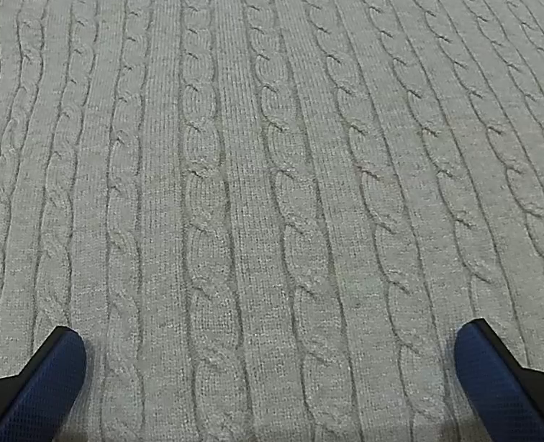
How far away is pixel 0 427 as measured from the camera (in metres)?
0.064

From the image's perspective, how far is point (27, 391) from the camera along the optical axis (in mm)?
77

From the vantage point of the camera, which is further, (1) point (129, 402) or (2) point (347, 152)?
(2) point (347, 152)

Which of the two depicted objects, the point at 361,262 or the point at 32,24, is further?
the point at 32,24

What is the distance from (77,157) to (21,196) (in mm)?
24

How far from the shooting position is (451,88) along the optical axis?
15.7 centimetres

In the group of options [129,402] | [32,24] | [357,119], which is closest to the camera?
[129,402]

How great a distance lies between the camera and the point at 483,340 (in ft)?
0.311

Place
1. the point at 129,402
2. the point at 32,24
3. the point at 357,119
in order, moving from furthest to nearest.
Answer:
the point at 32,24, the point at 357,119, the point at 129,402

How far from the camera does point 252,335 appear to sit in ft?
0.369

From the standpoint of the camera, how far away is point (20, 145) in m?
0.145

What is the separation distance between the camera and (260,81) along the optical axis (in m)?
0.156

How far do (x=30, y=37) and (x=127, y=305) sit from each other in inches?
5.57

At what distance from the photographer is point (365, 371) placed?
4.23 inches

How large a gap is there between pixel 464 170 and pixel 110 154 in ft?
0.390

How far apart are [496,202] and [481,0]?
130mm

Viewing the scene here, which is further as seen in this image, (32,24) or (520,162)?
(32,24)

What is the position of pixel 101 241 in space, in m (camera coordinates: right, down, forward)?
(-0.051, 0.006, 0.126)

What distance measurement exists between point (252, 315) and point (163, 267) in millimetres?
29

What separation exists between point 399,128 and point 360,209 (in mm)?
37

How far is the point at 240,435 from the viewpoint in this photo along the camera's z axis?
0.100 m

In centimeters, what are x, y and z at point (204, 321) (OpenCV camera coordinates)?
(-1.8, 2.7, 11.4)

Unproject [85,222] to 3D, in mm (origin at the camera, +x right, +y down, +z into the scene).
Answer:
(-58, 1, 129)
